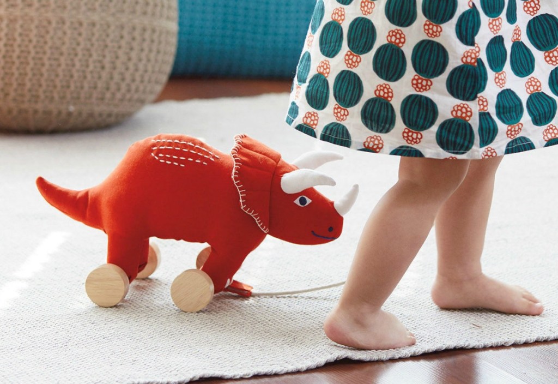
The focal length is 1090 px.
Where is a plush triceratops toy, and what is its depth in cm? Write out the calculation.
Pixel: (200, 212)
Edge pixels: (50, 203), (356, 190)
Apparent size = sqrt((356 - 50)^2 + (203 - 190)^2) = 306 px
True size: about 36.0 cm
Distance from the camera = focal length * true size / apparent size = 1090 * 36.0 / 306 = 128.2 cm
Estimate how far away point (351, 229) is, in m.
1.635
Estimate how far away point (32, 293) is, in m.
1.342
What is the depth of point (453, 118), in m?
1.158
